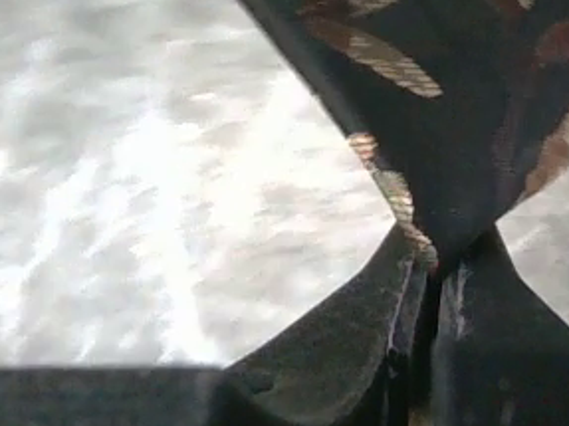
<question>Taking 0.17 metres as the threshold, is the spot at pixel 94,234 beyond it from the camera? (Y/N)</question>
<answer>Y</answer>
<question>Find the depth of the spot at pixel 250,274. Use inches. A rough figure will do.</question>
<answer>12</answer>
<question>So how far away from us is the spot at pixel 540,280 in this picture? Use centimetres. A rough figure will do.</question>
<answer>27</answer>
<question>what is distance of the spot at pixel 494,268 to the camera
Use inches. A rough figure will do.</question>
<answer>4</answer>
